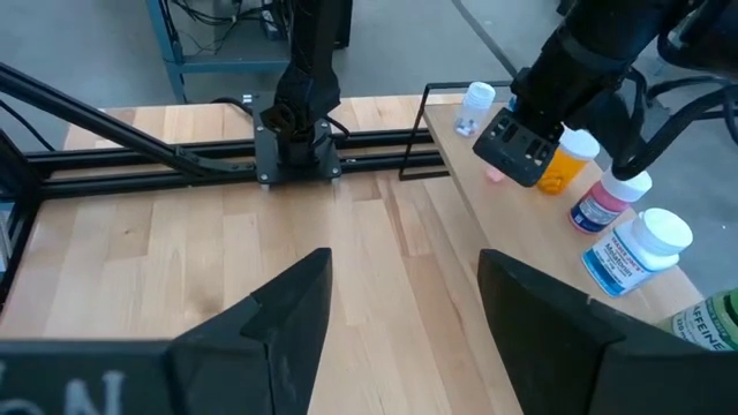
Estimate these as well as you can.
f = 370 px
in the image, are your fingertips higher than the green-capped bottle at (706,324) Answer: yes
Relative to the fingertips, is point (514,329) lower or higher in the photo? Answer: lower
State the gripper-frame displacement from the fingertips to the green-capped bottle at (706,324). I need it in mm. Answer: right by 247 millimetres, then down by 129 millimetres, then forward by 135 millimetres
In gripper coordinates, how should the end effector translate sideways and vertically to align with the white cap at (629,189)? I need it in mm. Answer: right by 232 millimetres, then down by 52 millimetres
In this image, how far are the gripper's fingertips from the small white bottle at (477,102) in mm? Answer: around 384 millimetres
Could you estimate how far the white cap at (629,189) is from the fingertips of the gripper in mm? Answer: around 331 millimetres
